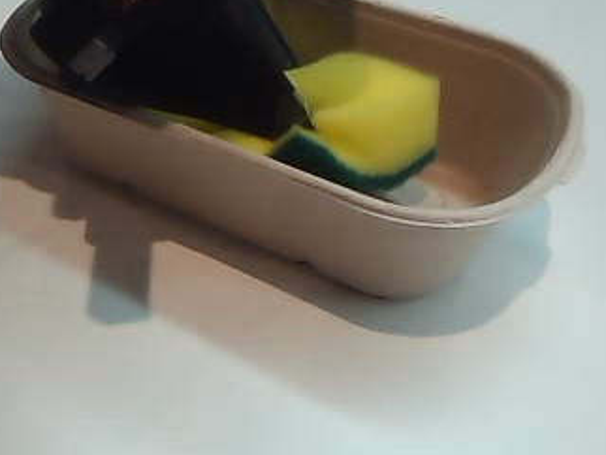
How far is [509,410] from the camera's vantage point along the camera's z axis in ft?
0.800

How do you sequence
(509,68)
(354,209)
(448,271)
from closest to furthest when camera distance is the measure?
1. (354,209)
2. (448,271)
3. (509,68)

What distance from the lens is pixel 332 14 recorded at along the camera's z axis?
33.2cm

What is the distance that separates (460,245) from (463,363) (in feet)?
0.119

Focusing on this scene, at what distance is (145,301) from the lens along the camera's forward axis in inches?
10.24

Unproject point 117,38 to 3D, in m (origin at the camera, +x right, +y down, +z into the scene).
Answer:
(-0.053, -0.054, 0.244)

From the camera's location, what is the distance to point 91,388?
0.232 m

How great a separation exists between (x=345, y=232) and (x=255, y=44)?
2.58 inches

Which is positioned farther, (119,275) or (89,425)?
(119,275)

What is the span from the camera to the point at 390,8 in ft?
1.056

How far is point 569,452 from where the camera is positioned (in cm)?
23.5

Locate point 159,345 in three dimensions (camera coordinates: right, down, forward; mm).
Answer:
(-42, 34, 247)

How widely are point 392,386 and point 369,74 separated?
0.110 meters

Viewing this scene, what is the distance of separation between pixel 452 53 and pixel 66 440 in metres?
0.189

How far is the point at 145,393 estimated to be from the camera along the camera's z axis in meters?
0.233

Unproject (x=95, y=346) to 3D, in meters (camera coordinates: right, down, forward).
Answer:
(-0.060, 0.035, 0.244)

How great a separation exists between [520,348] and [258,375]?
0.080 m

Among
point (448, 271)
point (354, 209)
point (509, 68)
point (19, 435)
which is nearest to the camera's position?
point (19, 435)

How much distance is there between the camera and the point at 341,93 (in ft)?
0.945

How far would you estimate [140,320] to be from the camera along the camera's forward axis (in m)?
0.254

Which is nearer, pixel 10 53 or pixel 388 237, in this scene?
pixel 388 237

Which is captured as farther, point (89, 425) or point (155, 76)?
point (155, 76)

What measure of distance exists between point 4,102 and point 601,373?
0.237 meters
